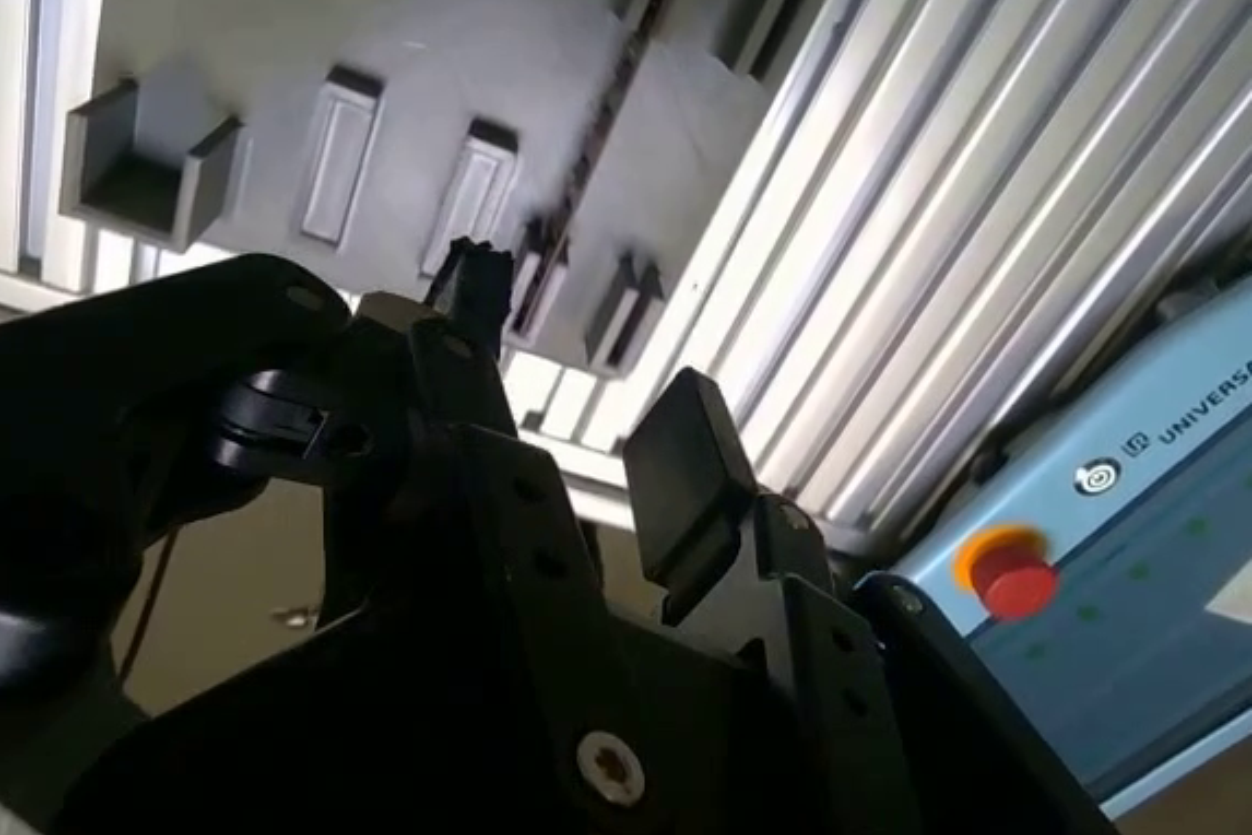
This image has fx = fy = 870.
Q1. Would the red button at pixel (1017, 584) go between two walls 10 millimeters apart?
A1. no

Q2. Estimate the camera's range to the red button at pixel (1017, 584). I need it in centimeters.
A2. about 32.8 centimeters

